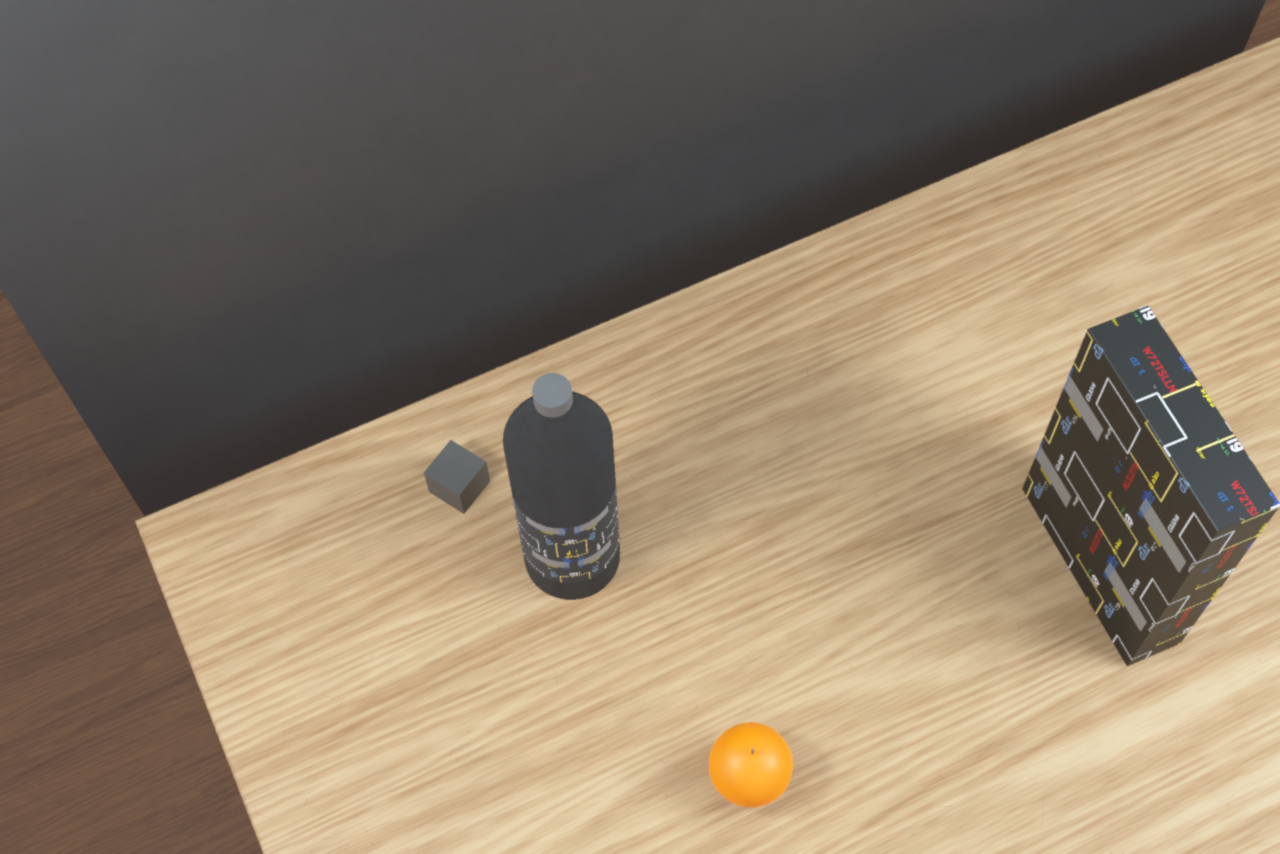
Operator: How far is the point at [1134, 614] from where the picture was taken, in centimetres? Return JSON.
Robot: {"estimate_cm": 148}
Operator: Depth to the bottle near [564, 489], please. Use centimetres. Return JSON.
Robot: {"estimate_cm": 137}
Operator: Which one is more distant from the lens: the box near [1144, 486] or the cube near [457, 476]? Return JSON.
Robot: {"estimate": "cube"}
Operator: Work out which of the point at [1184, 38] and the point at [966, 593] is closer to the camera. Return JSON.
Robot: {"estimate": "point at [966, 593]"}
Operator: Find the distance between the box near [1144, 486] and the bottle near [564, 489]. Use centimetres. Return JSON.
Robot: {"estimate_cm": 46}
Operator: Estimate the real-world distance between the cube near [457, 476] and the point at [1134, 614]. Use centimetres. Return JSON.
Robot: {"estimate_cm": 61}
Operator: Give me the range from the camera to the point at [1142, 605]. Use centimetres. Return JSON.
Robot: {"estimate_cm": 146}
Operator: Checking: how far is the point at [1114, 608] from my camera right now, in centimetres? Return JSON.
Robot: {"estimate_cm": 151}
